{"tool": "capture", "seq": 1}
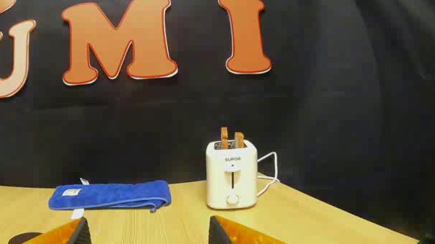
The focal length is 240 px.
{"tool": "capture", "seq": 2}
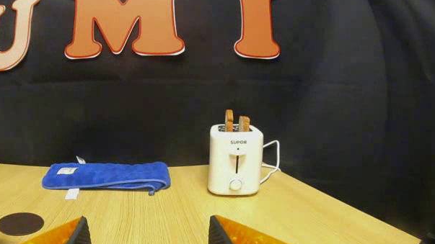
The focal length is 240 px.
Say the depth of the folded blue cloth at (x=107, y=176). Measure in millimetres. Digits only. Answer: 545
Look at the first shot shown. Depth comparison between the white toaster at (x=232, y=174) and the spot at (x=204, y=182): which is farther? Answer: spot at (x=204, y=182)
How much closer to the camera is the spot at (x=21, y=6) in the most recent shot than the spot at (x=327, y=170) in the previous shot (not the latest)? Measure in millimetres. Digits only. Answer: 342
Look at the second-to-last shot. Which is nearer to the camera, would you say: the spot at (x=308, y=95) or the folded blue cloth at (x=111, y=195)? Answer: folded blue cloth at (x=111, y=195)
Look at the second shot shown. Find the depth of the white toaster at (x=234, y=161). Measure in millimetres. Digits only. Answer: 535
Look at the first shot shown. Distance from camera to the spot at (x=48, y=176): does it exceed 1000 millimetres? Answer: No
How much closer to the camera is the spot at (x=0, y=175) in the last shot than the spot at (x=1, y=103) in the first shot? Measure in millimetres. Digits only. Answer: 88
